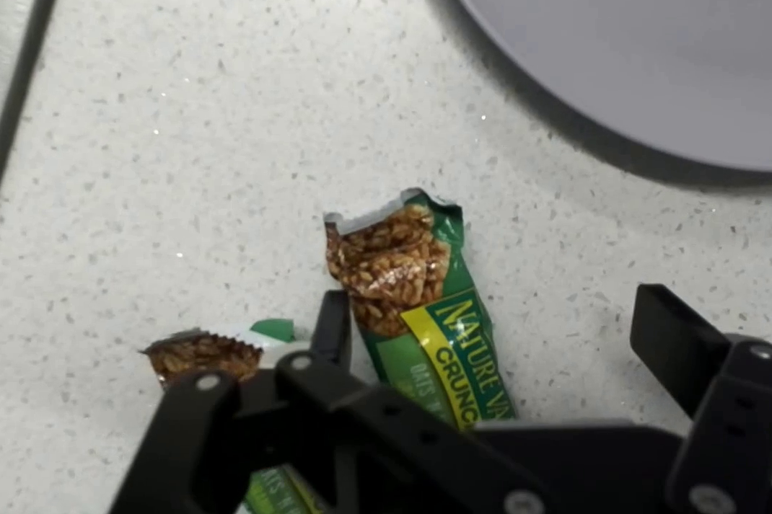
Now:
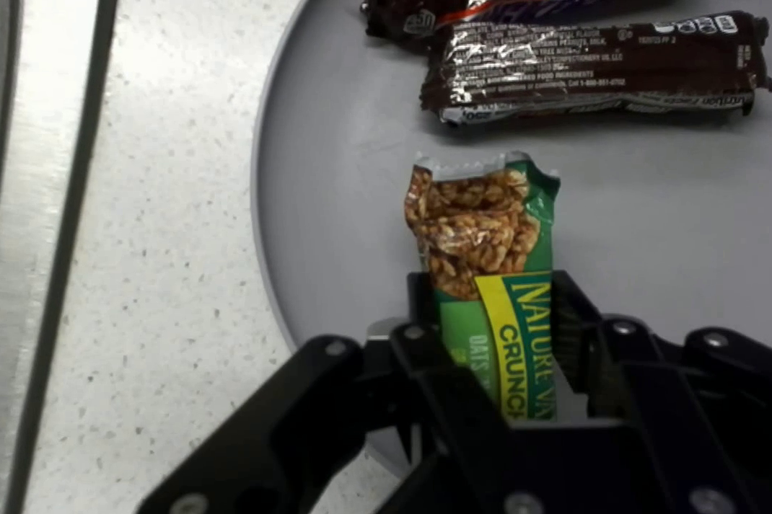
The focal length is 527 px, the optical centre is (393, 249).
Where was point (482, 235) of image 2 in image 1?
moved
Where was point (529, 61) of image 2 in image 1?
out of view
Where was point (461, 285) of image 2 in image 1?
moved
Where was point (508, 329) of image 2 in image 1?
moved
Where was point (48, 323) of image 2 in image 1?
out of view
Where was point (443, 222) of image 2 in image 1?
moved
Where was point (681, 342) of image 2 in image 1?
out of view
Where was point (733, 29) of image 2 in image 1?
out of view
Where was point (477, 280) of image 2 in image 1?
moved
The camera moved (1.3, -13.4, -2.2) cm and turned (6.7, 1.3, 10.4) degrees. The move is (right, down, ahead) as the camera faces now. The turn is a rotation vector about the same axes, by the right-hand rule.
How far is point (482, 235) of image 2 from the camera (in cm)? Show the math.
In image 1: it moved, so can't triangulate
Depth by eye ~ 15.4 cm
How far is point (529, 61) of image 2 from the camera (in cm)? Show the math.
In image 1: out of view, so can't triangulate
Depth by eye ~ 17.8 cm
